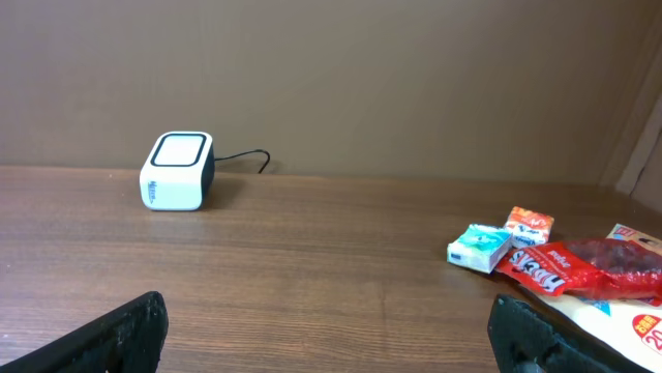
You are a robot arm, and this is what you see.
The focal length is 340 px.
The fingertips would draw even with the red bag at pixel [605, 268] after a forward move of 7.3 inches.
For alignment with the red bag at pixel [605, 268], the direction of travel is right.
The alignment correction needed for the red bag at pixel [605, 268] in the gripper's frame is 10.4 inches to the right and 5.2 inches down.
